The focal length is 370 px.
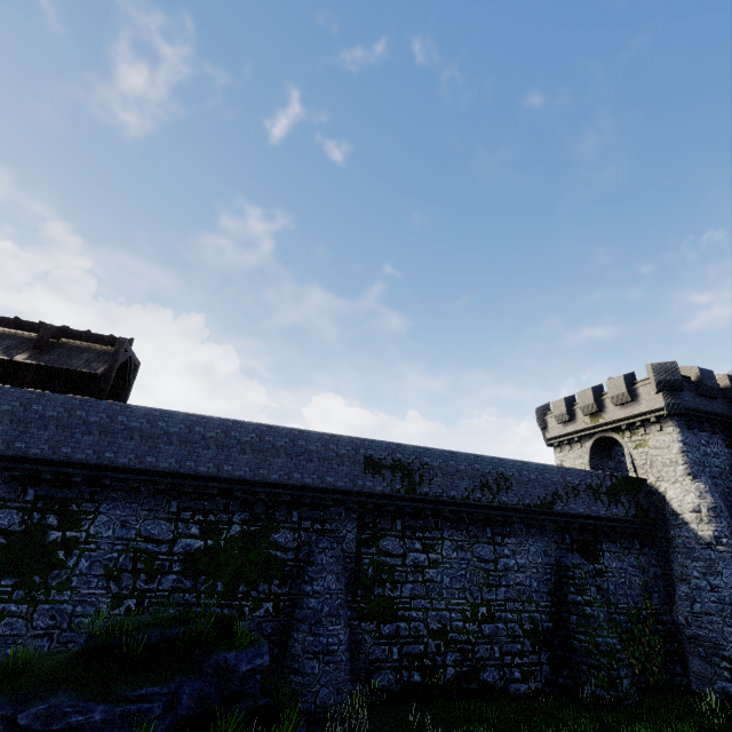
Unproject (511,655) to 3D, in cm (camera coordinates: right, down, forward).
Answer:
(674, 1341, 1692)

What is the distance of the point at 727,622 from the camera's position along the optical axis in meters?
17.5

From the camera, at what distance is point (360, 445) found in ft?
59.1

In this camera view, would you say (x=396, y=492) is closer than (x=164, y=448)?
No

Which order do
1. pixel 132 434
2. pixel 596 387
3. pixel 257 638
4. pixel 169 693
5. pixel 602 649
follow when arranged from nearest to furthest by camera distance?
pixel 169 693, pixel 257 638, pixel 132 434, pixel 602 649, pixel 596 387

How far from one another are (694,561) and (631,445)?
7.04 meters

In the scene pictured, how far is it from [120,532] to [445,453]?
48.3 ft

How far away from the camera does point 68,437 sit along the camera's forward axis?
14453 millimetres

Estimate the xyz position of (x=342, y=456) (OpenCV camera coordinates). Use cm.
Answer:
(-112, 435, 1750)

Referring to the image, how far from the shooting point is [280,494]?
1627cm

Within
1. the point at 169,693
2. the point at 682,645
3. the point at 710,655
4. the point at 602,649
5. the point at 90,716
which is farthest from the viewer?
the point at 682,645

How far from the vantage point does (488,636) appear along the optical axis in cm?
1694

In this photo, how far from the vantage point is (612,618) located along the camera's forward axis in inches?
754

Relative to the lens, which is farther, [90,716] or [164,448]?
[164,448]

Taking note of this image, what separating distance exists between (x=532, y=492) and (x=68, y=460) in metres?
21.6

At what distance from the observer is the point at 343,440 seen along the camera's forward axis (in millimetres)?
17828

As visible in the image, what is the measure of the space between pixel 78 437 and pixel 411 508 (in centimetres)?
1456

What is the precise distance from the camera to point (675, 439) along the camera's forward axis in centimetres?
2173

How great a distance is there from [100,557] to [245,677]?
7.31 m

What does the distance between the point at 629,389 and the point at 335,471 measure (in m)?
20.5

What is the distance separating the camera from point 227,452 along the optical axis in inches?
631

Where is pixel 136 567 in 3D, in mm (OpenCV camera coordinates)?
(-8752, 7705, 13969)

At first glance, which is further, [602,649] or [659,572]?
[659,572]
